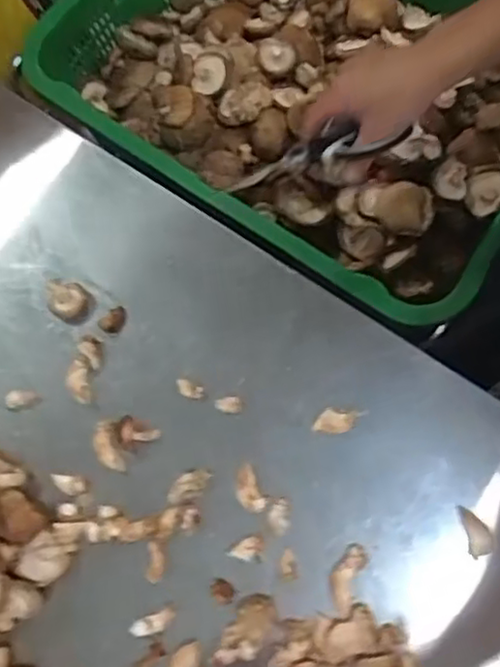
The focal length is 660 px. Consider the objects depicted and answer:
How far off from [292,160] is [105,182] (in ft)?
0.728

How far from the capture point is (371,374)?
646mm

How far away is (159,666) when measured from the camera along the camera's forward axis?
600 millimetres

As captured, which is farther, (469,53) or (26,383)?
(26,383)

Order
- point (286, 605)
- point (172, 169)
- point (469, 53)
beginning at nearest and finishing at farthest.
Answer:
point (469, 53), point (286, 605), point (172, 169)

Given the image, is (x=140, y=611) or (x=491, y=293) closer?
(x=140, y=611)

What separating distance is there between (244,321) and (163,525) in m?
0.205

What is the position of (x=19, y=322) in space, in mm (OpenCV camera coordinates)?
(-234, -13, 690)

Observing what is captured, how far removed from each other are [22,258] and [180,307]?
0.179 meters

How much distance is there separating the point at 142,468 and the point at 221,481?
7.7 centimetres

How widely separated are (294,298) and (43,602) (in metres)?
0.357

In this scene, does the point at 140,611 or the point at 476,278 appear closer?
the point at 140,611

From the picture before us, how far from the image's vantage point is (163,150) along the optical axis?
844 millimetres

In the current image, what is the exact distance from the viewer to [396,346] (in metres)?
0.643

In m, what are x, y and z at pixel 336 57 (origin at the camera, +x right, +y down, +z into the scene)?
(0.120, -0.382, 0.879)

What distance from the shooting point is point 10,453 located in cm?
65.9

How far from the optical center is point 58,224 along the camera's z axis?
70.9cm

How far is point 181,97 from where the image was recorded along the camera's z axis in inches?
31.67

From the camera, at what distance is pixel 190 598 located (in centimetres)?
61.8

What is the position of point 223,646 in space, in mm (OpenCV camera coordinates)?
(-22, 268, 599)

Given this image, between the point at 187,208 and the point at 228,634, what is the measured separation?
1.343 feet

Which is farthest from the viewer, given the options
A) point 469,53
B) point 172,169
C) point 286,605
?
point 172,169

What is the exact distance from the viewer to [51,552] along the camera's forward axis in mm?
623
